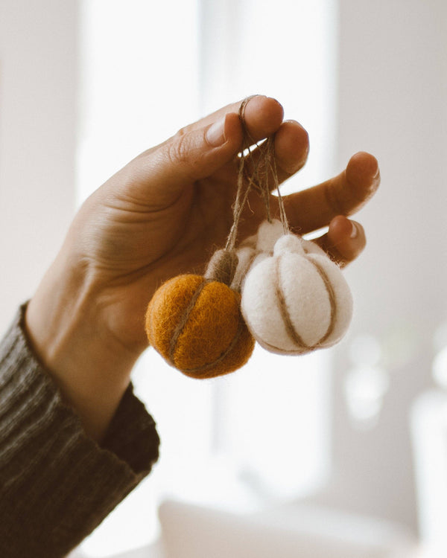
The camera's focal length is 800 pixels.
> How wide must the gripper open to fit around the small white felt pumpkin at (296, 298), in cm?
4.3
> Which is more close to camera, the jute string hanger at (255, 178) or the orange felt pumpkin at (199, 326)?
orange felt pumpkin
> How long is the jute string hanger at (255, 178), in cm?
6.4
> how far apart the small white felt pumpkin at (296, 298) and the orange felt pumpkin at (199, 326)
[cm]
3.7
> What does the orange felt pumpkin at (199, 326) measure across, in cm?
4.2
